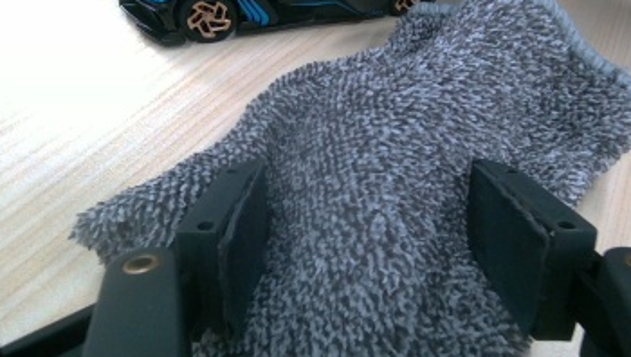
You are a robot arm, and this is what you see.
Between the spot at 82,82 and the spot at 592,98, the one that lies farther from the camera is the spot at 82,82.
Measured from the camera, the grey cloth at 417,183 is 91 millimeters away.
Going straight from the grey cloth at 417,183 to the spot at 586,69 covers 63 millimeters.
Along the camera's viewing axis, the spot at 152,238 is 88 millimeters out.
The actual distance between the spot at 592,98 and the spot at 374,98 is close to 61 millimeters.
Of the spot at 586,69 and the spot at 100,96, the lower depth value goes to the spot at 586,69.
